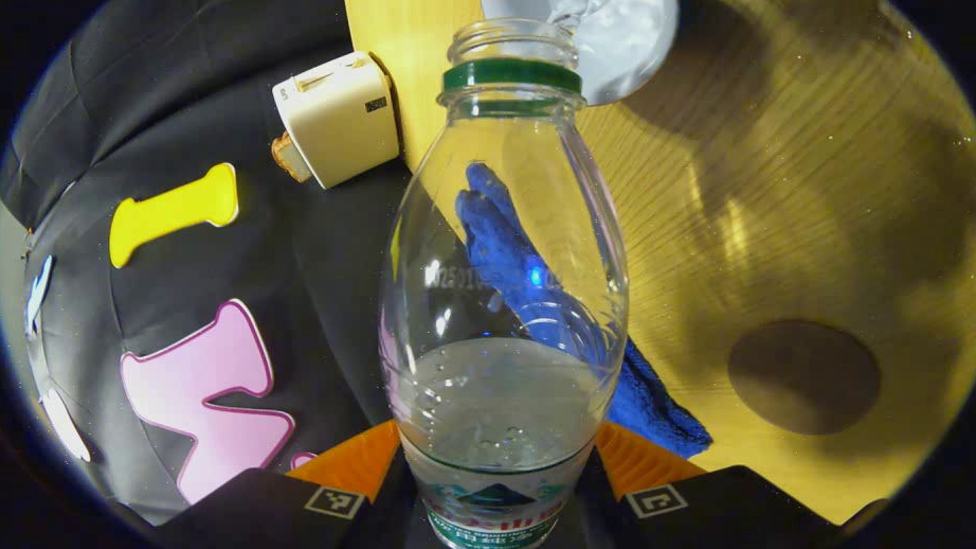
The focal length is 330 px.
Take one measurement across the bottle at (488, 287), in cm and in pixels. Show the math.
Actual size ≈ 6.1 cm
Edge pixels: (382, 283), (626, 294)
Apparent size = √((626 − 382)² + (294 − 283)²) = 244 px
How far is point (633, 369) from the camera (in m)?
0.27
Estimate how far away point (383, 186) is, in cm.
45.7
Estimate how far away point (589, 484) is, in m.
0.08
